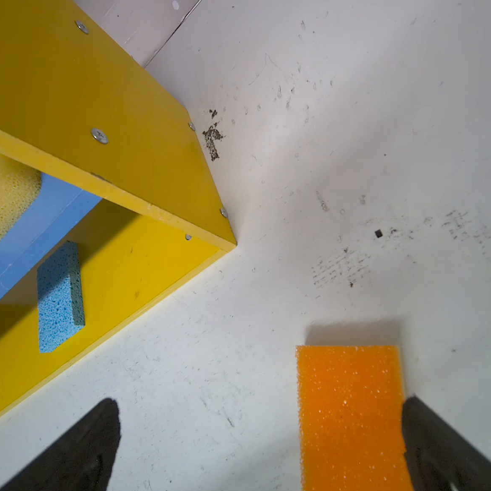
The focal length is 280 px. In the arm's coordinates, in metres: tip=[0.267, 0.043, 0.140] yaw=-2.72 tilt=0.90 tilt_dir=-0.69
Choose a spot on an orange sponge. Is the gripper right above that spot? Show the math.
Orange sponge: pixel (350, 421)
Going straight down, the gripper lands at: (344, 382)
Error right in the image ≈ 0.002 m
Error up in the image ≈ -0.022 m
Image right, in the arm's axes = (cos(yaw), sin(yaw)) = (cos(-2.72), sin(-2.72)) = (-0.912, -0.409)
Image up, in the arm's axes = (-sin(yaw), cos(yaw)) = (0.409, -0.912)
Move = error right × image right + error up × image up = 0.002 × (-0.912, -0.409) + (-0.022) × (0.409, -0.912) = (-0.011, 0.019) m
Goal = tip + move = (0.267, 0.043) + (-0.011, 0.019) = (0.256, 0.062) m
Distance to move = √((-0.011)² + 0.019²) = 0.022 m
Lined up (within 0.02 m)? 0.022 ≥ 0.02, so no
